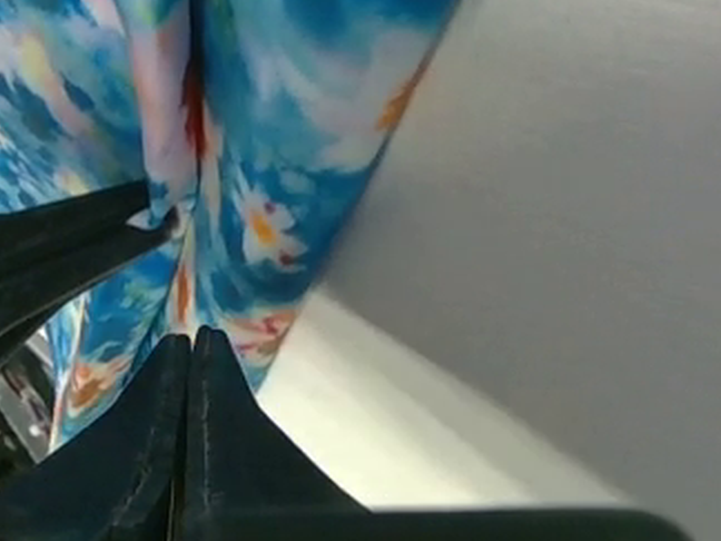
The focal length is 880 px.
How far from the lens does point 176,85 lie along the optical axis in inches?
5.01

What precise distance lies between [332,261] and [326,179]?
0.086ft

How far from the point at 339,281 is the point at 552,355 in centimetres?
4.3

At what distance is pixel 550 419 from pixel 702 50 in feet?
0.211

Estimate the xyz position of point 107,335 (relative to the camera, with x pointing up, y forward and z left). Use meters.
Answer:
(-0.016, 0.217, 0.064)

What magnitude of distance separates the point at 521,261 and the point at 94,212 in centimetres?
8.9

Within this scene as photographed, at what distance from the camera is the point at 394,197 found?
0.393 feet

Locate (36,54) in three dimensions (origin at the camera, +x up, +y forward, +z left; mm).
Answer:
(44, 169, 65)

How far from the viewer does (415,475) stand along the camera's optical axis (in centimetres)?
17.5

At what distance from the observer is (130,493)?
7.9 centimetres

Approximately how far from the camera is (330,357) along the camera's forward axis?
0.170m

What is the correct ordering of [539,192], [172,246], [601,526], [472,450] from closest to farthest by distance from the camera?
[601,526] < [539,192] < [472,450] < [172,246]

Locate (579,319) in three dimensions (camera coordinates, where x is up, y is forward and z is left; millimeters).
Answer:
(-6, 108, -25)

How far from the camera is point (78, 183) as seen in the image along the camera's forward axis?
0.211 m

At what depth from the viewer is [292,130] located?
11.4 cm

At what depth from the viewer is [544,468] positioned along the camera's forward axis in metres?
0.136

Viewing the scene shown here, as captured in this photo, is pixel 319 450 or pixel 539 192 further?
pixel 319 450

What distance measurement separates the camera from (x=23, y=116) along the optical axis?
20.1 cm

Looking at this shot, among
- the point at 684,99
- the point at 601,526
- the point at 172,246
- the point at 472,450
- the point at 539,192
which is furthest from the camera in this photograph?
the point at 172,246

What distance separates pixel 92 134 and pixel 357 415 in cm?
8.1

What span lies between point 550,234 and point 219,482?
0.046 m

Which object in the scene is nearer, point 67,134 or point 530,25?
point 530,25

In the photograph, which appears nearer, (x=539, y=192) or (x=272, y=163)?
(x=539, y=192)
